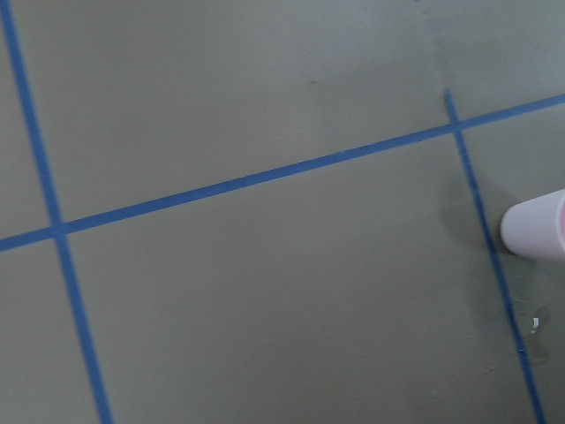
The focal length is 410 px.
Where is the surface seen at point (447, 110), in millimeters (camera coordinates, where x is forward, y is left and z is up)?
(443, -177, 112)

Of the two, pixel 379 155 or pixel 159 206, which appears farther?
pixel 379 155

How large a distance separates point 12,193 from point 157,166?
0.121 m

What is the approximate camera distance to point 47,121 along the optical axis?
0.357 meters

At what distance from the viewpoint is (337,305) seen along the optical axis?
0.399 m

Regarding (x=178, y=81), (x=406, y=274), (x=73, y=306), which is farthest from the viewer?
(x=406, y=274)

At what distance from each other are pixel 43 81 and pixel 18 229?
0.130 metres

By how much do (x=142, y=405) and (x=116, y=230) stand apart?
0.499 feet

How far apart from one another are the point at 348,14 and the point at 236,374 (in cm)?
37.4

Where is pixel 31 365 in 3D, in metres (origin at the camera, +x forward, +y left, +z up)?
(0.338, 0.208, -0.125)

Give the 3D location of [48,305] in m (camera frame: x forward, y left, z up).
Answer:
(0.345, 0.197, -0.076)

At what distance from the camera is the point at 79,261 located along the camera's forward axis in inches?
13.90

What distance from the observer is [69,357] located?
0.344m

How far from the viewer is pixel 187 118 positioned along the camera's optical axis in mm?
383

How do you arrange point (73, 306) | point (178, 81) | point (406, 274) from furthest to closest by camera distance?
point (406, 274) > point (178, 81) > point (73, 306)

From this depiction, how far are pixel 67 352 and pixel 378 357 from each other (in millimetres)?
282

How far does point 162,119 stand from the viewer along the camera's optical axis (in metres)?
0.378

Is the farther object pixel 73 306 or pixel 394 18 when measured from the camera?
pixel 394 18

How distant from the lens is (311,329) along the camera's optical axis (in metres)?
0.391

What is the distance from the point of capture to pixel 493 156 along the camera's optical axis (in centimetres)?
45.1

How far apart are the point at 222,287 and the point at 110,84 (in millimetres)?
210

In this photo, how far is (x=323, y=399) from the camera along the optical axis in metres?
0.388

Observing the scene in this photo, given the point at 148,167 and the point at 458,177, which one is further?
the point at 458,177
